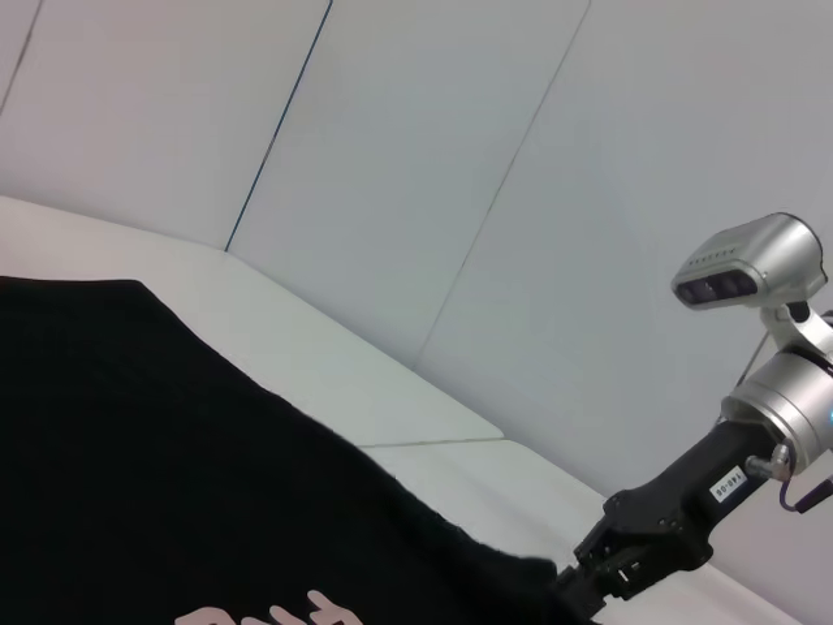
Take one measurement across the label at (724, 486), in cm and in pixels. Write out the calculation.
True size ~ 2.5 cm
Opposite edges: (715, 495), (742, 472)
Apparent size = sqrt((742 - 715)**2 + (495 - 472)**2) = 35 px
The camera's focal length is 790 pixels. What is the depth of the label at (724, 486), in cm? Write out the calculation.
Distance from the camera = focal length * true size / apparent size = 790 * 2.5 / 35 = 56.4 cm
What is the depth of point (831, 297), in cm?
88.2
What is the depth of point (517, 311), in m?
1.06
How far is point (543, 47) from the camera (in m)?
1.05
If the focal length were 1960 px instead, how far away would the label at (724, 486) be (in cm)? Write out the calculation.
Distance from the camera = focal length * true size / apparent size = 1960 * 2.5 / 35 = 140.0 cm
